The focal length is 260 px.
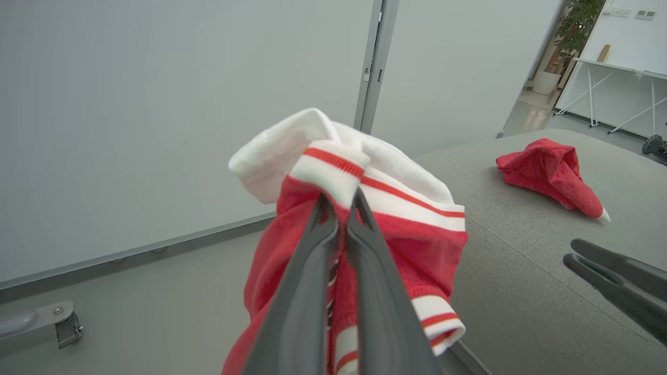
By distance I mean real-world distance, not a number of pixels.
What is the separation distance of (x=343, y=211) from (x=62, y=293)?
2.686 feet

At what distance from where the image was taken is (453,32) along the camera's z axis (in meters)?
0.82

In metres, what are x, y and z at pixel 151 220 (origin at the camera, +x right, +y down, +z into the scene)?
(-0.426, 0.096, 0.581)

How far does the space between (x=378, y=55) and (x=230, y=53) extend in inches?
15.81

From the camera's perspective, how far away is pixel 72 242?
1.667ft

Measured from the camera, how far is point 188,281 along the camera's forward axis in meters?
0.62

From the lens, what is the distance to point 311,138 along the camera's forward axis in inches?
4.04

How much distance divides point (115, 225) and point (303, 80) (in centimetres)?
53.8

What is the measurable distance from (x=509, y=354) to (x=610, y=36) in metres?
4.51

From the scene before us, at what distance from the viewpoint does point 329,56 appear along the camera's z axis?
631 millimetres

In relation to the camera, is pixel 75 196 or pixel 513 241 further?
pixel 75 196

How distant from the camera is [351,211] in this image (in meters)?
0.09

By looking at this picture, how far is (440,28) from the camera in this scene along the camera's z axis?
78.0 cm

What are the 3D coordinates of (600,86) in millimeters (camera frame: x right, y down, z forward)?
(3432, -1198, 3117)

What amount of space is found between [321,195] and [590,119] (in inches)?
188.67

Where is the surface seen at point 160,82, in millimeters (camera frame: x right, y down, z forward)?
(-324, -181, 465)

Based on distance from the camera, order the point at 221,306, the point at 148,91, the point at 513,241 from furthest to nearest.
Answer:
the point at 221,306 > the point at 148,91 > the point at 513,241

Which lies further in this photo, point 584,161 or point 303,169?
point 584,161

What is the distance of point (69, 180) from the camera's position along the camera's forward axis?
45.5cm

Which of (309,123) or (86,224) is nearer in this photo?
(309,123)

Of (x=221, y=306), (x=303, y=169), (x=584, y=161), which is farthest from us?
(x=584, y=161)

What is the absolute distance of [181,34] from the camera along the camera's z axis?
1.465 ft

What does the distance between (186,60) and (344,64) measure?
37.0 centimetres
